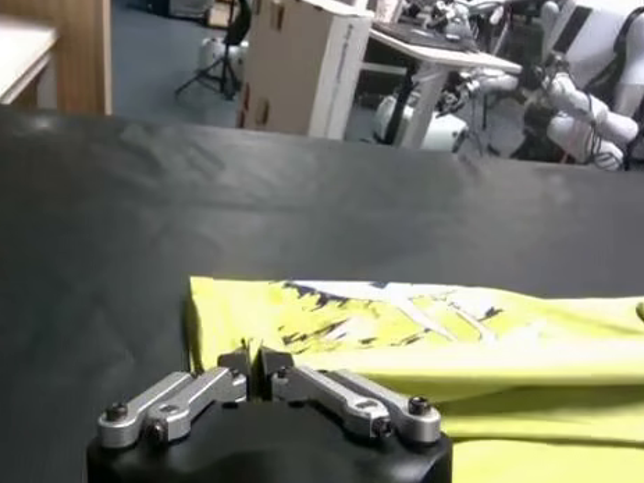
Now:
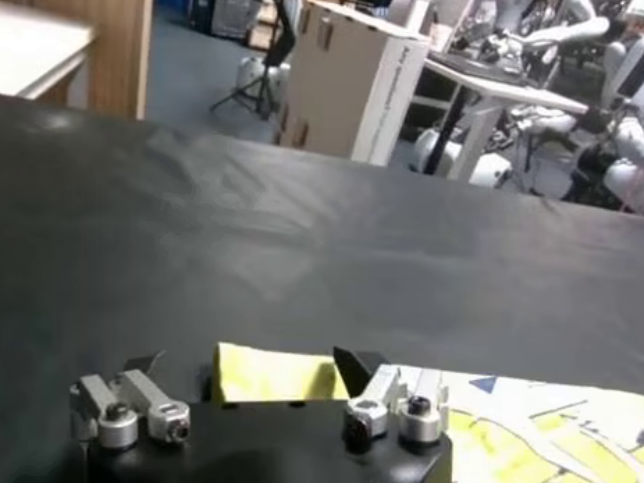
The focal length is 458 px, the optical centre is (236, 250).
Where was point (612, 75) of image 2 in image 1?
[548, 33]
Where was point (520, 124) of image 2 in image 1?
[470, 85]
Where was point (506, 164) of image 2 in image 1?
[462, 125]
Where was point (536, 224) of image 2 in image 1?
[454, 177]
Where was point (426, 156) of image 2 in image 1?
[387, 122]
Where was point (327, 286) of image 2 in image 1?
[276, 238]
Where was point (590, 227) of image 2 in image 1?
[501, 176]
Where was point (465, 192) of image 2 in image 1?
[402, 158]
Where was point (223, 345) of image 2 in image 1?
[193, 279]
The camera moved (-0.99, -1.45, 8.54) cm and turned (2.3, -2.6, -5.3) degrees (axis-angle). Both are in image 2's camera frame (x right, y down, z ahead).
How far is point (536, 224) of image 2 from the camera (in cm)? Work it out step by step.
In image 1: (454, 177)
Lens distortion: small
With the camera's turn undone = (454, 177) rotated by (-2.3, 2.6, 5.3) degrees = (484, 216)
Parallax in x = 484 − 536 = -52 px
Pixels from centre = 484 − 236 = 248 px
Depth = (focal length × move right − pixels from centre × move ahead) ÷ parallax = (458 × (-0.99) − 248 × 8.54) ÷ (-52) = (-453.42 − 2117.92) ÷ (-52) = -2571.34 ÷ (-52) = 49.4 cm
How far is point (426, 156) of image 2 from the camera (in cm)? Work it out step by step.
In image 1: (387, 122)
Lens distortion: small
With the camera's turn undone = (387, 122) rotated by (-2.3, 2.6, 5.3) degrees = (419, 155)
Parallax in x = 419 − 426 = -7 px, too small to triangulate
Depth ≈ 277.6 cm
